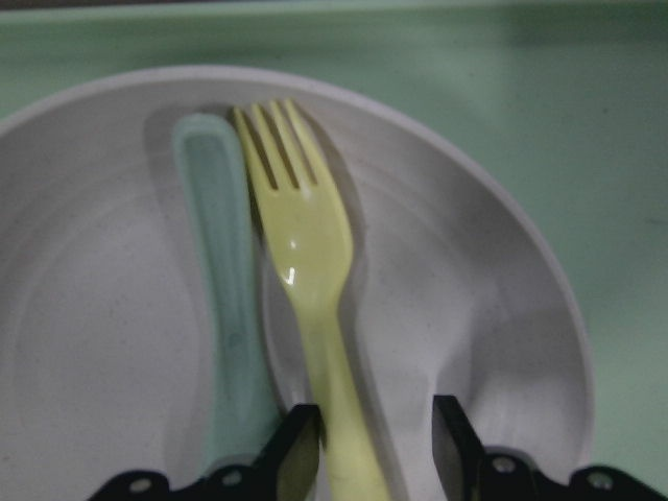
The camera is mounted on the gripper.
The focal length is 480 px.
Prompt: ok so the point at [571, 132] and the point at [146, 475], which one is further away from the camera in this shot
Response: point at [571, 132]

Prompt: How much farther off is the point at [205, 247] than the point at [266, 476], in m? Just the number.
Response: 0.030

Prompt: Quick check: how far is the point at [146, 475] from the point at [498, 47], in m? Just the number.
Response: 0.140

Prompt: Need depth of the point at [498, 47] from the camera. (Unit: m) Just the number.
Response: 0.133

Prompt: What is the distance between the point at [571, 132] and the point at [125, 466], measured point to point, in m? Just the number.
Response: 0.173

